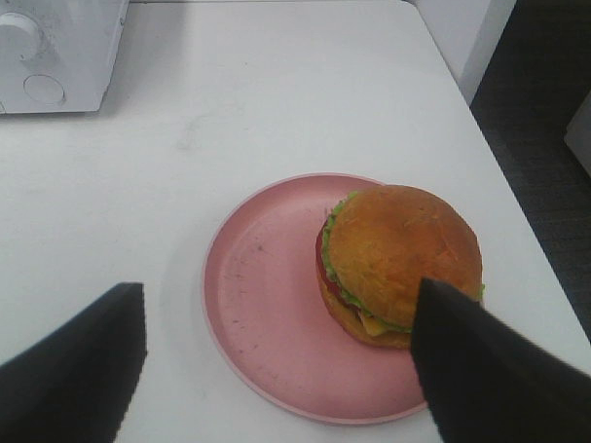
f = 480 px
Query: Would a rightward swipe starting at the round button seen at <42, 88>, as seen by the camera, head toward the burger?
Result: Yes.
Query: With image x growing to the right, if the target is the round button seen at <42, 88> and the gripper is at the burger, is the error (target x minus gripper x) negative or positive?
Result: Negative.
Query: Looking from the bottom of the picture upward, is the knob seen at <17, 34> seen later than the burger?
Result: Yes.
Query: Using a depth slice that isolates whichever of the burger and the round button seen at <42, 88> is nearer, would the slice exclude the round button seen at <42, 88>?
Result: Yes.
